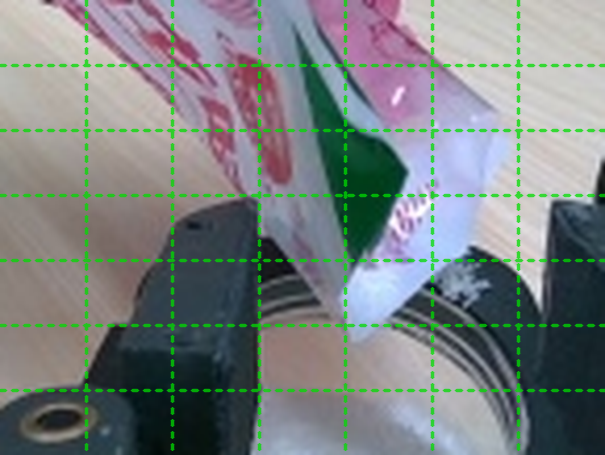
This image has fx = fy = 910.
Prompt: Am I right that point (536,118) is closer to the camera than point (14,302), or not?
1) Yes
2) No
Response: 2

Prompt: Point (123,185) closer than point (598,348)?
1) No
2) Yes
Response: 1

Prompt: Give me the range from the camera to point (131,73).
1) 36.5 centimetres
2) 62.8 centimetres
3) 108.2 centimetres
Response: 1

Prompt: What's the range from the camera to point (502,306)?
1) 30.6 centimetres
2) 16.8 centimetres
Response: 2

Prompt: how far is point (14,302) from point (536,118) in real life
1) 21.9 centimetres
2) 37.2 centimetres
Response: 1

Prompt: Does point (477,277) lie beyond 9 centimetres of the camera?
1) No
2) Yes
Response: 2

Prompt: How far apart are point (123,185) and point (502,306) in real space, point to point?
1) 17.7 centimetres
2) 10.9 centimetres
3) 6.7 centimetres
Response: 1

